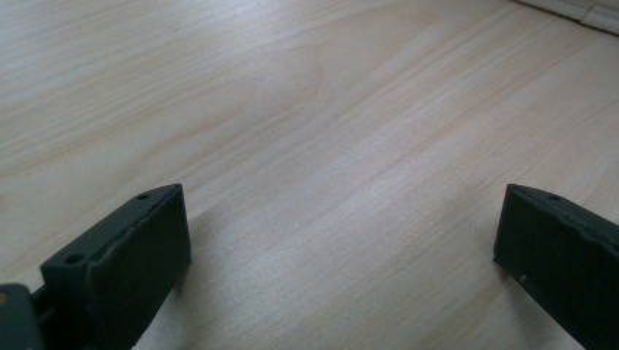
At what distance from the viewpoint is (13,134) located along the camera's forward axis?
121 millimetres

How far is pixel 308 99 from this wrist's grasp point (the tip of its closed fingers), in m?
0.042

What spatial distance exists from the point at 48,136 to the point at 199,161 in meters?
0.061

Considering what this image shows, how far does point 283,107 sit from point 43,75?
0.106 metres

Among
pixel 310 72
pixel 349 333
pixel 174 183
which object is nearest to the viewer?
pixel 349 333

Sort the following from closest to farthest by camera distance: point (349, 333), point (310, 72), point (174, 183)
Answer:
1. point (349, 333)
2. point (174, 183)
3. point (310, 72)

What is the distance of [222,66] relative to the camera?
0.448ft

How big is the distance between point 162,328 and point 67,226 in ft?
0.160

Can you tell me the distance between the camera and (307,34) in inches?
5.72

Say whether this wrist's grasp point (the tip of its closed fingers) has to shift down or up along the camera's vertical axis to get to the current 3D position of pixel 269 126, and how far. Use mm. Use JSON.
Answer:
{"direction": "up", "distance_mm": 26}

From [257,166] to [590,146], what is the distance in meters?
0.124

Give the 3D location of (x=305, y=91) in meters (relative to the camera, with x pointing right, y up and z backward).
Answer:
(-0.002, 0.035, -0.130)

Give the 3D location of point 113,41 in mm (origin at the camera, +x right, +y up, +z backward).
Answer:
(-90, 61, -144)

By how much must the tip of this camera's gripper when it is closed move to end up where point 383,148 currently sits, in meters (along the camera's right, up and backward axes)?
(0.018, 0.018, -0.004)

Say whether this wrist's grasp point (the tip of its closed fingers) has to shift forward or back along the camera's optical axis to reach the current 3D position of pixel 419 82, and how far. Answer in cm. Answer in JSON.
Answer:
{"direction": "forward", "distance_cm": 1.9}

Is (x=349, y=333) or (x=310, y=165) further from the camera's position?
(x=310, y=165)

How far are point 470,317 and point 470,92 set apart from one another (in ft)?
0.285

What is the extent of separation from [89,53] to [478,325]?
0.184m

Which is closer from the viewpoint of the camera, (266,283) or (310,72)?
(266,283)

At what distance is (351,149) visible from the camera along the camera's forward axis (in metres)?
0.118

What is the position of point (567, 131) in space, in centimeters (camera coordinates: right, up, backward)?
(9.9, 1.7, -12.1)

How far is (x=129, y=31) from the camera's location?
0.147m

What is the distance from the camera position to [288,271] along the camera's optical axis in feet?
0.321

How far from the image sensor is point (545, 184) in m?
0.111

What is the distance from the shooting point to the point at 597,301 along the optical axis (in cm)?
6.0

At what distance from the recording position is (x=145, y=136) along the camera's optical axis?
12.1 cm

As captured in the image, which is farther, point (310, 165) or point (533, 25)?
point (533, 25)
